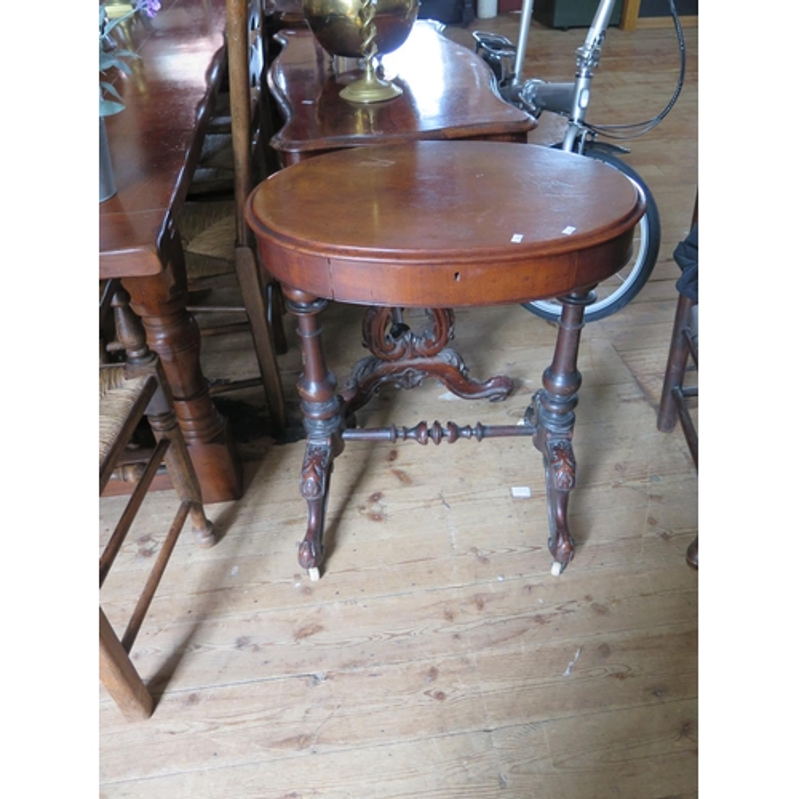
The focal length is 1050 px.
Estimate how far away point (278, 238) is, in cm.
182.2
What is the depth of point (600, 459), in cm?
248.6
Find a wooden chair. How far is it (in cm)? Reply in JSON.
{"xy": [115, 433], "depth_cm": 184.7}
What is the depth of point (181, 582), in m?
2.21
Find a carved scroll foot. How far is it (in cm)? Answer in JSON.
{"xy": [558, 497], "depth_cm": 218.2}
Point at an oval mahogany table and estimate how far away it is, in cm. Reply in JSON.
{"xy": [438, 269], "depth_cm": 174.4}
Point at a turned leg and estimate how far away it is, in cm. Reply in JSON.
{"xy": [315, 425], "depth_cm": 216.4}
